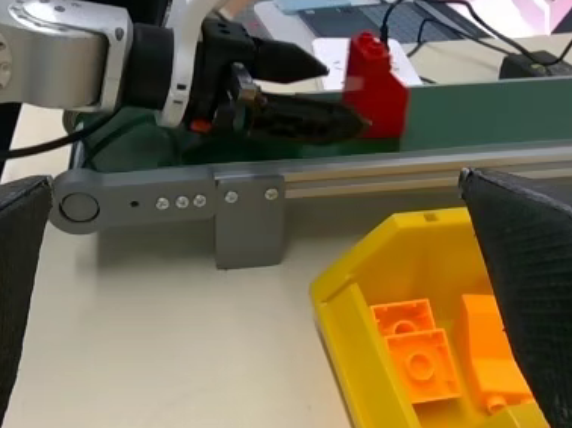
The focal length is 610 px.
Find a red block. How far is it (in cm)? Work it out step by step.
Location: (376, 93)
Endpoints: (351, 46), (396, 137)
Size in the image = √((396 - 351)² + (137 - 46)²) = 102 px
Actual size ≈ 6.2 cm
Depth = focal length × actual size / size in the image = 610 × 6.2 / 102 = 37.1 cm
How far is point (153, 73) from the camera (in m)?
0.323
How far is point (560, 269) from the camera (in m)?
0.076
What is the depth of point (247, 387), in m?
0.304
